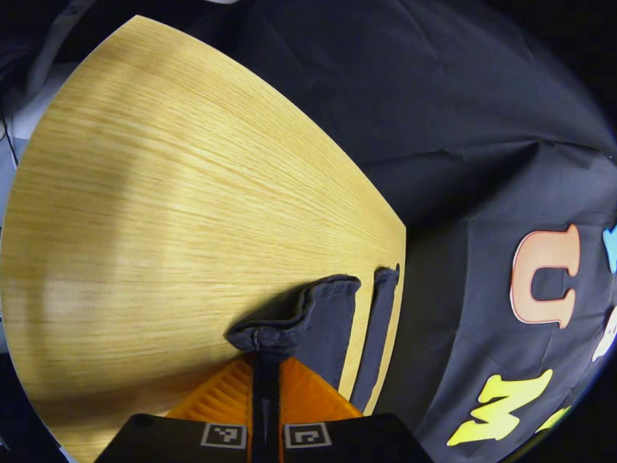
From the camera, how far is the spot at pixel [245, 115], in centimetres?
About 13.4 cm from the camera.
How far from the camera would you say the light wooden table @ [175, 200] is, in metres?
The camera is 0.095 m from the light wooden table @ [175, 200].
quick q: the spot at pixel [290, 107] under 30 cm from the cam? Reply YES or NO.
YES.
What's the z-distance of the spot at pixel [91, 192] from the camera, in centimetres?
The spot at pixel [91, 192] sits about 6.3 cm away.
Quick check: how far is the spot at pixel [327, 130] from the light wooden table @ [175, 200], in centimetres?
Around 65.5 cm.
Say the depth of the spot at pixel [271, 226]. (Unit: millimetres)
The depth is 152 mm.
